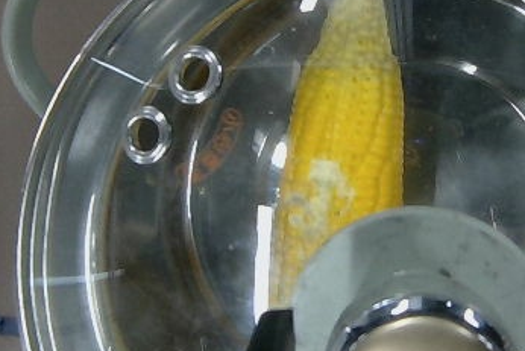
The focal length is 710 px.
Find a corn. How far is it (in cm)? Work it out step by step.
Location: (343, 166)
Endpoints: (289, 135), (401, 153)
Size in the image = sqrt((401 - 289)^2 + (153 - 135)^2) = 113 px
Actual size: about 4.2 cm
Distance = focal length * actual size / size in the image = 710 * 4.2 / 113 = 26.4 cm
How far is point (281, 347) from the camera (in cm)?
13.8
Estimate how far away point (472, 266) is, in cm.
17.3
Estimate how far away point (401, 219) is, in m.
0.180
